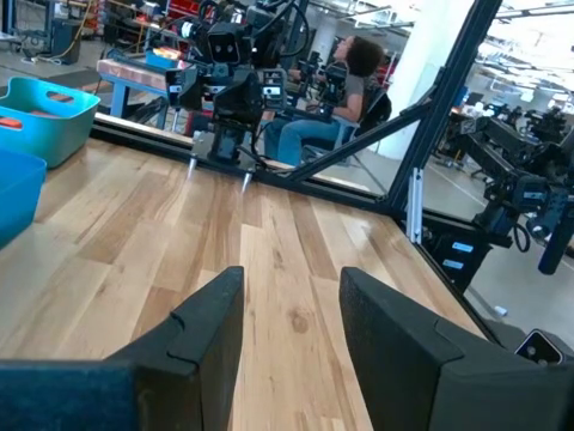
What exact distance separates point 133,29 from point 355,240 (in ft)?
15.96

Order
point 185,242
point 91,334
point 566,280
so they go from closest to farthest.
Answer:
point 91,334 → point 185,242 → point 566,280

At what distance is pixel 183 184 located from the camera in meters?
0.63

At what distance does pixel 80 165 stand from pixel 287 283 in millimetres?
368

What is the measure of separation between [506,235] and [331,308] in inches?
23.42

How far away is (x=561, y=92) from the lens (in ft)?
13.64

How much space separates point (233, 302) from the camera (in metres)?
0.08

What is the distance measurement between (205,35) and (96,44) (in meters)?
5.07

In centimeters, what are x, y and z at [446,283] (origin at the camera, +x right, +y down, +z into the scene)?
(24.1, 10.3, 60.2)

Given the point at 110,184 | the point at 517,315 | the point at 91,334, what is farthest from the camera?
the point at 517,315

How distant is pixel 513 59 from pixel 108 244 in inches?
193.75

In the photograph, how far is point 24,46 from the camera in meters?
4.42

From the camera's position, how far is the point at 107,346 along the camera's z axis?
0.29 meters

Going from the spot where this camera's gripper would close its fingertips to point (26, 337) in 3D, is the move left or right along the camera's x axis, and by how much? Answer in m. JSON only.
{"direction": "left", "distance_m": 0.198}

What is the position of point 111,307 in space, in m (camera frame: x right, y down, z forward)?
(-0.155, 0.081, 0.331)

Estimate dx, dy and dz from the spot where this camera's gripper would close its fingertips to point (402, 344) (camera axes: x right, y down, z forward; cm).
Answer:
(1.8, 0.3, -3.8)

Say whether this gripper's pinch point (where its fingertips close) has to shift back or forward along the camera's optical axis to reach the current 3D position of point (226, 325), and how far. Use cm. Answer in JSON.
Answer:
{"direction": "back", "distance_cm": 3.4}

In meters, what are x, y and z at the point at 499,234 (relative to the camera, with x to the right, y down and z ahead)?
(0.452, 0.040, 0.853)

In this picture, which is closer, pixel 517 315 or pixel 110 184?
pixel 110 184

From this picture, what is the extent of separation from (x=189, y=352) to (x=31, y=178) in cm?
39.0

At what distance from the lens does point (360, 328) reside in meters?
0.09

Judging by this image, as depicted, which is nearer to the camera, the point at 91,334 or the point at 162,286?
the point at 91,334

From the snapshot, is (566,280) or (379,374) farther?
(566,280)

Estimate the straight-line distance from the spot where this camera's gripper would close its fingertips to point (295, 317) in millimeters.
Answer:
308

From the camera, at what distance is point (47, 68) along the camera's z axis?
420.3cm

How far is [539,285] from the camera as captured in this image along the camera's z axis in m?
3.04

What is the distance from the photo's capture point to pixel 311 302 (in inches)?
17.34
